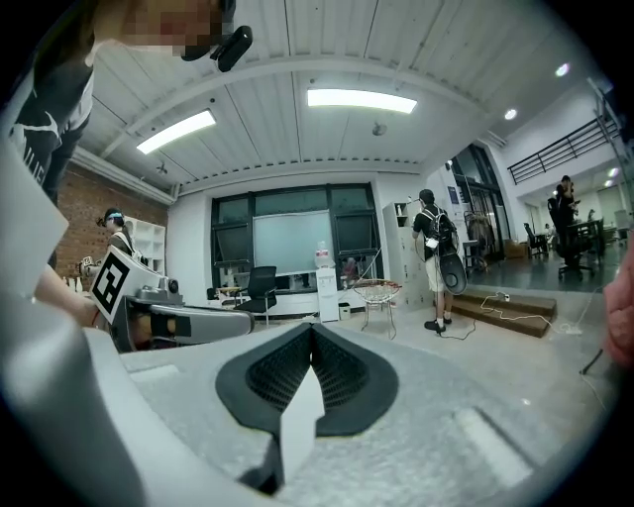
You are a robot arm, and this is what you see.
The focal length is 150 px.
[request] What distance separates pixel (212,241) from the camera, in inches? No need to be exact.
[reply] About 118 inches.
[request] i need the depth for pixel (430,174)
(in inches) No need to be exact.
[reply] About 104 inches.
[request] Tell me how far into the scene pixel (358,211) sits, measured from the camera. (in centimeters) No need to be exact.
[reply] About 309 centimeters.
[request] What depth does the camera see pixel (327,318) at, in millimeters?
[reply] About 2266 millimeters.
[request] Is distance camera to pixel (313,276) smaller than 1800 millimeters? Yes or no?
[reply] No.
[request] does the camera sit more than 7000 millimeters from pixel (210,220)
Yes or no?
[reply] No.
